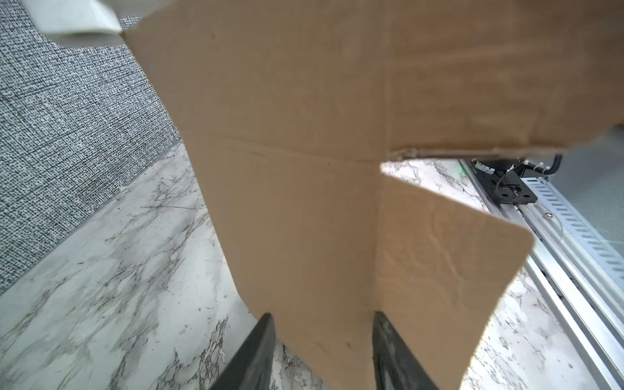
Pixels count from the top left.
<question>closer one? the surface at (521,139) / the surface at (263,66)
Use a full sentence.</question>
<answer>Comparing the surface at (521,139) and the surface at (263,66), the smaller distance from the camera belongs to the surface at (521,139).</answer>
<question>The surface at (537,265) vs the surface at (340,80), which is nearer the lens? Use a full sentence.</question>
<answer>Looking at the surface at (537,265) and the surface at (340,80), the camera sits closer to the surface at (340,80).</answer>
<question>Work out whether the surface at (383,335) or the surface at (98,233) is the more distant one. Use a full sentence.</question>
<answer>Of the surface at (383,335) and the surface at (98,233), the more distant from the viewpoint is the surface at (98,233).</answer>
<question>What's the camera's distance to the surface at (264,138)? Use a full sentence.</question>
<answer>Measured from the camera, the surface at (264,138) is 9.4 cm away.</answer>
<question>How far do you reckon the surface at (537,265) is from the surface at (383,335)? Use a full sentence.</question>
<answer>The direct distance between the surface at (537,265) and the surface at (383,335) works out to 34.9 cm.</answer>
